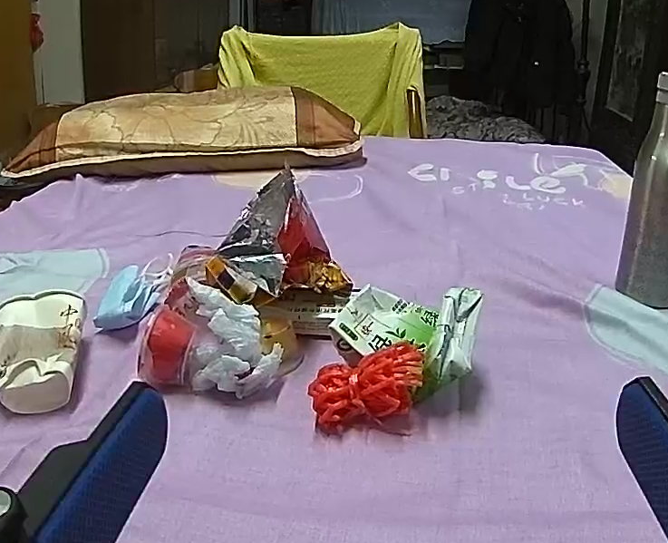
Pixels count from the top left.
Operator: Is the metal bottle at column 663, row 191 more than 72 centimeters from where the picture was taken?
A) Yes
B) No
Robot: B
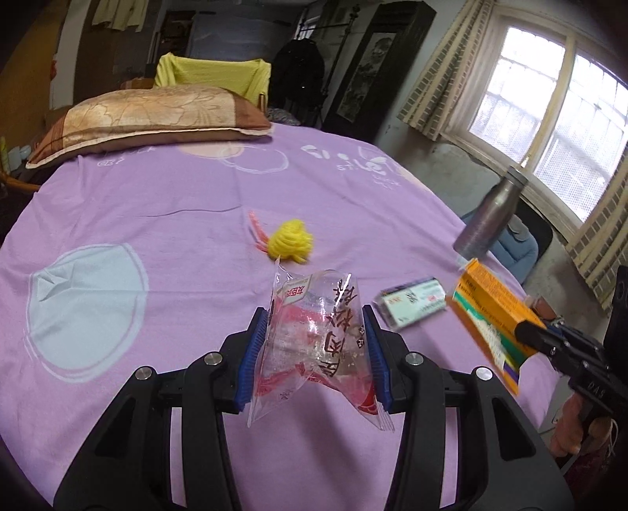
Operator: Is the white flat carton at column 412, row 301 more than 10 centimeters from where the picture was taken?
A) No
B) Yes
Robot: B
